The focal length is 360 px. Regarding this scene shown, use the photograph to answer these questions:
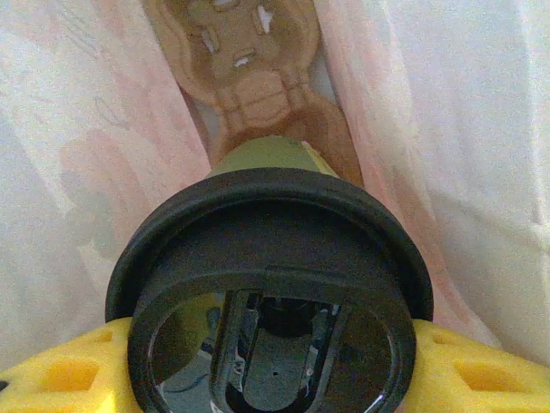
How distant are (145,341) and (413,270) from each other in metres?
0.066

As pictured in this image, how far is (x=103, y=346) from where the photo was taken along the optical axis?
0.254 feet

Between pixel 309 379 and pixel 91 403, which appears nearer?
pixel 91 403

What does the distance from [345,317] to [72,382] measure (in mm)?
54

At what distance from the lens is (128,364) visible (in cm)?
7.9

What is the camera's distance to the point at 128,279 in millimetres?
88

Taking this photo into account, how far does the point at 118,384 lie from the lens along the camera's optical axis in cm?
7.3

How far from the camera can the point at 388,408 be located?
0.086 m

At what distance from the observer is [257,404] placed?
87 millimetres

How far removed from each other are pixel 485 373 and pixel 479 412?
0.012 m

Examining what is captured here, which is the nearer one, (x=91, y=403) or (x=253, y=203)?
(x=91, y=403)

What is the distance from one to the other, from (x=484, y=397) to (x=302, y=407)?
0.043 meters

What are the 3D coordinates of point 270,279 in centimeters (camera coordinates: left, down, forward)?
(0.1, 1.4, 6.9)

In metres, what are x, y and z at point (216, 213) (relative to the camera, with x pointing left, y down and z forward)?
(0.014, 0.002, 0.086)

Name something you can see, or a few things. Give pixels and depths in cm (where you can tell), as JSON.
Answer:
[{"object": "takeout coffee", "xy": [270, 293], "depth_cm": 7.0}, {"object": "cardboard cup carrier", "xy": [257, 74]}]

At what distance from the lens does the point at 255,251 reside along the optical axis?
0.240ft

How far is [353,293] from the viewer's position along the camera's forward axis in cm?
7.1
